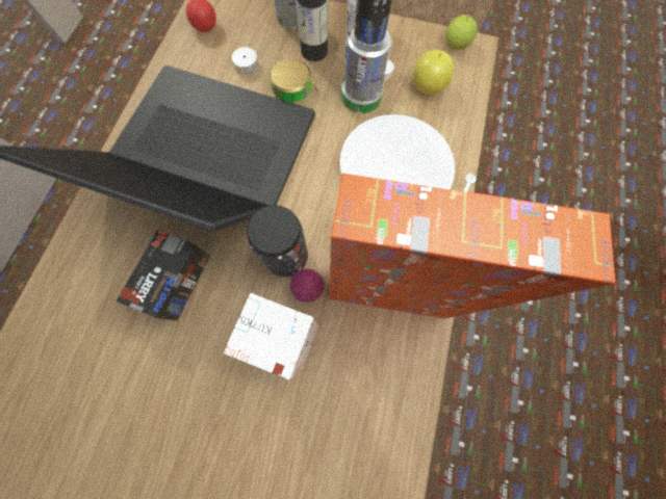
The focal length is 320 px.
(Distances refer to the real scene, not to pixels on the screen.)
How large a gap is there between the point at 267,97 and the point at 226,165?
176 mm

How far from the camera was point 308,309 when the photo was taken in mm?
544

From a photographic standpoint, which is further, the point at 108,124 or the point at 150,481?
the point at 108,124

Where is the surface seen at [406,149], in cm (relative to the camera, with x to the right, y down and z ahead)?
(14.6, -20.0, 63.2)

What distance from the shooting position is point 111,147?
628 mm

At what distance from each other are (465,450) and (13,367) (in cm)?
129.2

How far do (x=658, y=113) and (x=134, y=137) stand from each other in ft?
7.422

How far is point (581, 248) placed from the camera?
227 mm

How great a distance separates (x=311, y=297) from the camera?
1.661 feet

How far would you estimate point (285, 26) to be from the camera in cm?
71.4

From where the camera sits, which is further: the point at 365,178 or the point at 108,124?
the point at 108,124

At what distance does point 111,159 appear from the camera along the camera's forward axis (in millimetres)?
555

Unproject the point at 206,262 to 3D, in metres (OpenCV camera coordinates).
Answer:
(-0.224, 0.023, 0.561)

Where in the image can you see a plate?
(399, 152)

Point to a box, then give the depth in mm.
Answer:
(272, 337), 335 mm

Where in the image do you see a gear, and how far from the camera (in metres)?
(246, 60), 0.664 metres

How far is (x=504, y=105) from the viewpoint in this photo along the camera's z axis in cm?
157.3

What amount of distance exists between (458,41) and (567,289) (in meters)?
0.639

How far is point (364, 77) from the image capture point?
56.4 centimetres

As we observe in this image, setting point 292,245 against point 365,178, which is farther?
point 292,245
